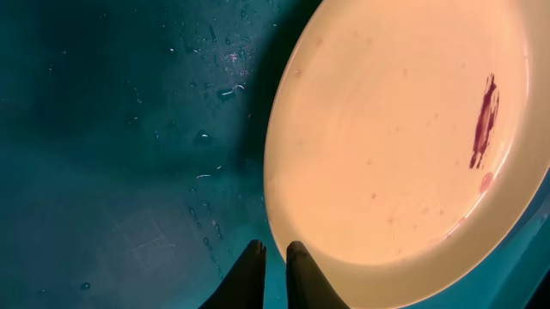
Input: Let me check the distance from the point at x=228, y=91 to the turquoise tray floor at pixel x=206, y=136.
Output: I'd say 2.0 cm.
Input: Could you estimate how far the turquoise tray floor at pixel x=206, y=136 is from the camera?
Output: Looks like 11.3 cm.
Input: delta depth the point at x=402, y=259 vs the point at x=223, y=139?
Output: By about 5.7 cm.
